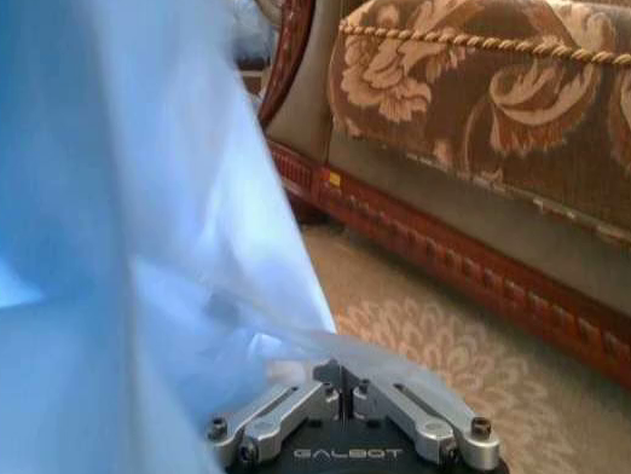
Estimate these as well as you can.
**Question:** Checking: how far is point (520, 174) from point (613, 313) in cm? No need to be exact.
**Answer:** Roughly 23 cm.

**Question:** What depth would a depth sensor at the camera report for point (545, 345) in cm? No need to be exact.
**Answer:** Roughly 80 cm.

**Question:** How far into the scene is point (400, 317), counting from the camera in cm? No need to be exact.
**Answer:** Roughly 83 cm.

